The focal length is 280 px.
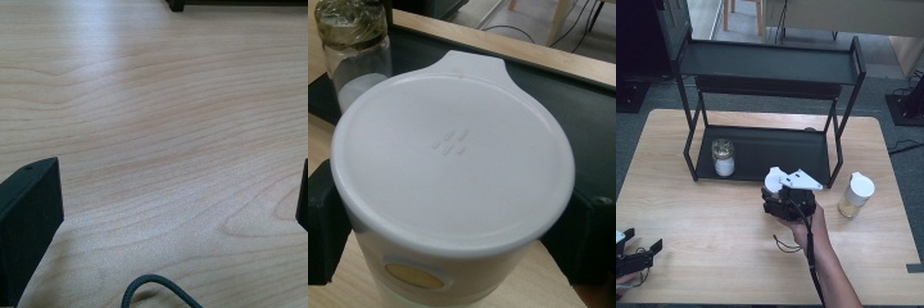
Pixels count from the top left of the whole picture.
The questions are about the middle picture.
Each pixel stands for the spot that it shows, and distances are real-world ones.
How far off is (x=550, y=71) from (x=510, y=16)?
1787 mm

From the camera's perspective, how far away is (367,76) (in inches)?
9.11

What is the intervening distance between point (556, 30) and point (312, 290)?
5.574 ft

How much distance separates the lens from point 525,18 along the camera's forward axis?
6.294 ft

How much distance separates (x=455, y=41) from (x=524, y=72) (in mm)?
102

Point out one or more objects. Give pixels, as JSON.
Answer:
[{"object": "white tabbed lid", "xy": [453, 154]}, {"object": "glass jar", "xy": [357, 54]}]

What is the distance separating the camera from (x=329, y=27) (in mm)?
194

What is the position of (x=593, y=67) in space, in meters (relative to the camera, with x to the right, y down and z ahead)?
(0.173, -0.116, 0.404)

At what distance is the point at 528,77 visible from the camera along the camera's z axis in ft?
1.145

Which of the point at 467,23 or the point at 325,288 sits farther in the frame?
the point at 467,23

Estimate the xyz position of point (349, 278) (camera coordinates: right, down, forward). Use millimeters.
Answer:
(-81, 91, 192)

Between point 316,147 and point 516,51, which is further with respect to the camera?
point 516,51

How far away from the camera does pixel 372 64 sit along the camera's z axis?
0.743ft

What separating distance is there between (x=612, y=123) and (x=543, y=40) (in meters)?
1.606

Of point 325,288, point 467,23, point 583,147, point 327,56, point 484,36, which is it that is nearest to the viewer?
point 325,288

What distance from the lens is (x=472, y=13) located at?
188.8cm

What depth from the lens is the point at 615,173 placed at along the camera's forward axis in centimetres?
27.0

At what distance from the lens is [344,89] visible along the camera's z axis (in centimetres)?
23.6
